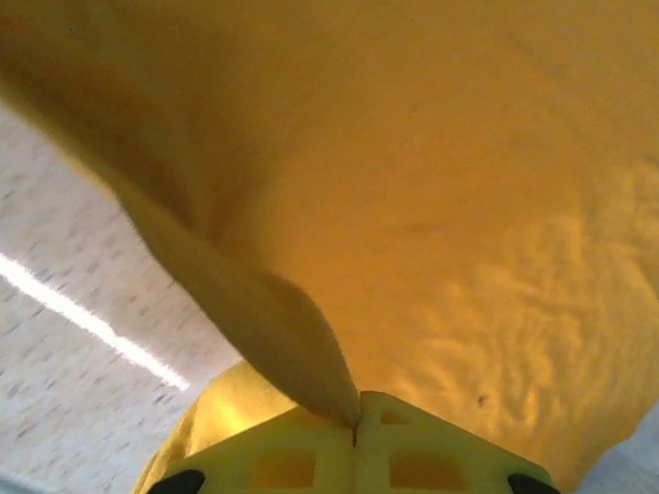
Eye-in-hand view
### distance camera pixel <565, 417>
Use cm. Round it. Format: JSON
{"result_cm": 43}

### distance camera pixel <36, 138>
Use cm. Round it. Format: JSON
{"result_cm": 18}

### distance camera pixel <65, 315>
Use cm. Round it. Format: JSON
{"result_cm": 21}

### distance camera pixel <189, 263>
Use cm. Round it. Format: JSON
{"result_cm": 22}

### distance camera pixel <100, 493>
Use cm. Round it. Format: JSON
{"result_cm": 26}

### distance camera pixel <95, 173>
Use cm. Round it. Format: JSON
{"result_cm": 19}

